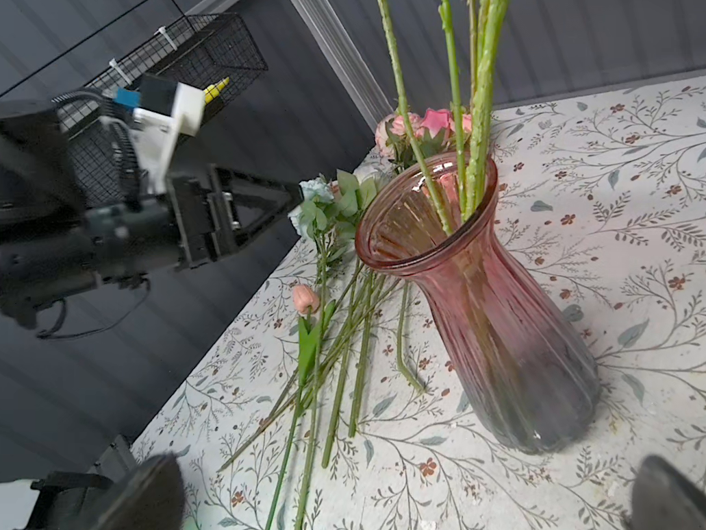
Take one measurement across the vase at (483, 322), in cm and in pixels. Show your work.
True size ≈ 22.0 cm
Opposite edges: (406, 170), (549, 450)
Size in the image = √((549 - 406)² + (450 - 170)²) = 314 px
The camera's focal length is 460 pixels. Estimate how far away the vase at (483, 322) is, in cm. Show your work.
Depth = focal length × true size / size in the image = 460 × 22.0 / 314 = 32.2 cm
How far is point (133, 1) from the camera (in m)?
0.715
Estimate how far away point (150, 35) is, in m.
0.708
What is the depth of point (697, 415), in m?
0.323
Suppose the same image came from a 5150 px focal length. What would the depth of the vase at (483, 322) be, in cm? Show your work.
Depth = focal length × true size / size in the image = 5150 × 22.0 / 314 = 360.8 cm
